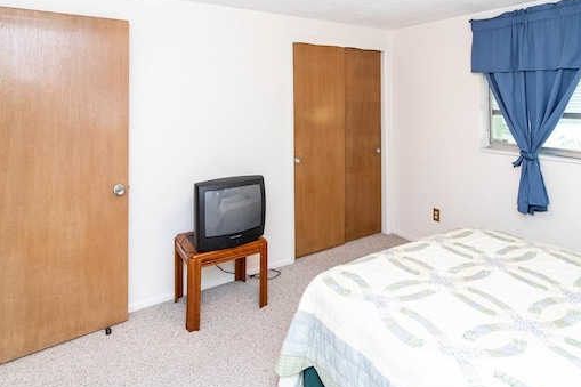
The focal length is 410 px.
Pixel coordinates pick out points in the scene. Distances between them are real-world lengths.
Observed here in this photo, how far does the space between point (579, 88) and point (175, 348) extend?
325cm

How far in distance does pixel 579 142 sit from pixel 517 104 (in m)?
0.51

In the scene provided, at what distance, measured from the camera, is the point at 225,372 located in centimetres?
227

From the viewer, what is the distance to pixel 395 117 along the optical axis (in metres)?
4.27

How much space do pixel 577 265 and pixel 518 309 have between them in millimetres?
654

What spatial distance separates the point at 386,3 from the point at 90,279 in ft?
9.23

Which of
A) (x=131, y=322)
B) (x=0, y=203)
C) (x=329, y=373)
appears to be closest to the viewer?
(x=329, y=373)

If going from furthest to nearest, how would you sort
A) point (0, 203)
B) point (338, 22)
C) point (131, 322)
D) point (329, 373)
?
point (338, 22), point (131, 322), point (0, 203), point (329, 373)

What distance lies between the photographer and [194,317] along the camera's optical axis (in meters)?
2.68

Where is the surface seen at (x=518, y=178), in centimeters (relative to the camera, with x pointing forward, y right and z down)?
(319, 184, -12)

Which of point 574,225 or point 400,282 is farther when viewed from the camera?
point 574,225

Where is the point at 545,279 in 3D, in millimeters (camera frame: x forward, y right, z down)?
(1857, 1187, 399)

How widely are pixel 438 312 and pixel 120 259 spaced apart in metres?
2.04

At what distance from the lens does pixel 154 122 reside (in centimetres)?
293

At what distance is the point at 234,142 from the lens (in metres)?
3.31

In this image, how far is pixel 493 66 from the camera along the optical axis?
3.15 m

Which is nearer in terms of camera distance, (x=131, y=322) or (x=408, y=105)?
(x=131, y=322)

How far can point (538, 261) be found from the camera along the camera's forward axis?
2044 millimetres

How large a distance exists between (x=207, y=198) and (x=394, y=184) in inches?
94.3

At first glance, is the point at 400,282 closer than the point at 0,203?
Yes

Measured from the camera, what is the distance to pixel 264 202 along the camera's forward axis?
299 cm

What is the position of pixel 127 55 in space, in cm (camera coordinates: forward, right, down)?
(258, -103, -87)

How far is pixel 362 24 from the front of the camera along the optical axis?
12.6 feet
